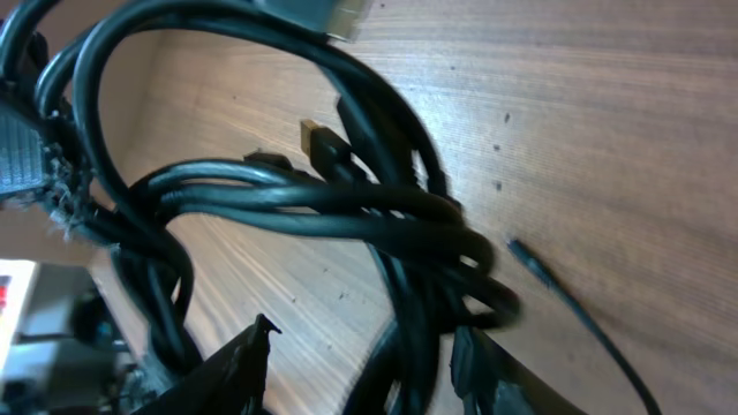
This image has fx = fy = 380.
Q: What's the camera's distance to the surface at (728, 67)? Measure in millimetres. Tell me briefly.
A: Looking through the camera, the surface at (728, 67) is about 213 millimetres away.
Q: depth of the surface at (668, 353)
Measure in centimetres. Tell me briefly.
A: From the viewpoint of this photo, the surface at (668, 353) is 20.8 centimetres away.
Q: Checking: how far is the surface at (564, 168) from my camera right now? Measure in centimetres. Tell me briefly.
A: The camera is separated from the surface at (564, 168) by 25.7 centimetres.
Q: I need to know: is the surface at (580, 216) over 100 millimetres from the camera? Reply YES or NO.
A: YES
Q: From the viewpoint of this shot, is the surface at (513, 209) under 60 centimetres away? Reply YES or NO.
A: YES
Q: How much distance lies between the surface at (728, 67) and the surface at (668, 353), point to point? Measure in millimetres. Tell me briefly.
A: The 3D distance between the surface at (728, 67) and the surface at (668, 353) comes to 167 millimetres.
